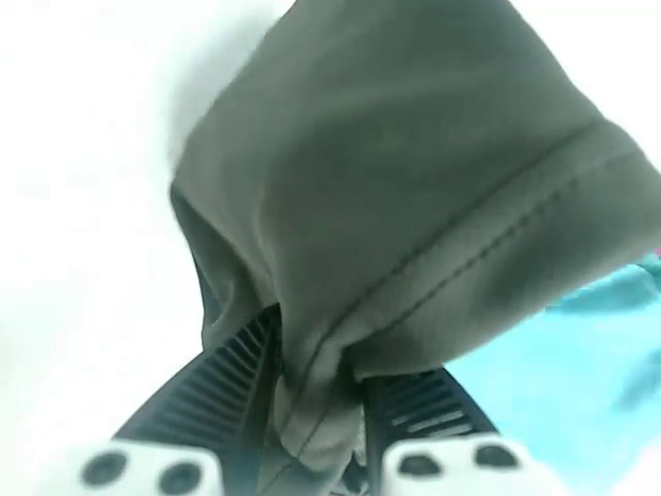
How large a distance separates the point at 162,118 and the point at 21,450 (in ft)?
0.621

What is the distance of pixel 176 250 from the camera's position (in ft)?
0.783

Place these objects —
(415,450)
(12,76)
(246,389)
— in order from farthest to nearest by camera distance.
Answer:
(12,76) → (246,389) → (415,450)

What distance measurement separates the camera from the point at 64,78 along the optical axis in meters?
0.219

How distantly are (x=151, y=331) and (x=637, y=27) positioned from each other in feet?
0.996

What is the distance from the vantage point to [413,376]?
10.3 centimetres

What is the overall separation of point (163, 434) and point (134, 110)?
0.611ft

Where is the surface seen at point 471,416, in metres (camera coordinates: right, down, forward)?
(0.025, 0.032, 0.090)

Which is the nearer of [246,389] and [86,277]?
[246,389]

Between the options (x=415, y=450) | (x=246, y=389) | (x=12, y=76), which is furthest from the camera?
(x=12, y=76)

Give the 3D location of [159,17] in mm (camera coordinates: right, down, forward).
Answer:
(-85, -108, 219)

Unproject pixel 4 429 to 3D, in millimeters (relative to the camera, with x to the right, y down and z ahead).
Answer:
(-175, 95, 242)

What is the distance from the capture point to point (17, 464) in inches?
9.65

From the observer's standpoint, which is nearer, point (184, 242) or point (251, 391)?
point (251, 391)

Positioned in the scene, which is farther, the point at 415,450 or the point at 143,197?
the point at 143,197

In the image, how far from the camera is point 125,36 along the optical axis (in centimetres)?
21.9

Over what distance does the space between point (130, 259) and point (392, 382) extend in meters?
0.180

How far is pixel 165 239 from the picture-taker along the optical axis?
237mm

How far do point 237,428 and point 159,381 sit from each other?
0.597ft

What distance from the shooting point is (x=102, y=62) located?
0.219 m

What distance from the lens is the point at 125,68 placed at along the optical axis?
22.1 centimetres

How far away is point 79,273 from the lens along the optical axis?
0.235 meters
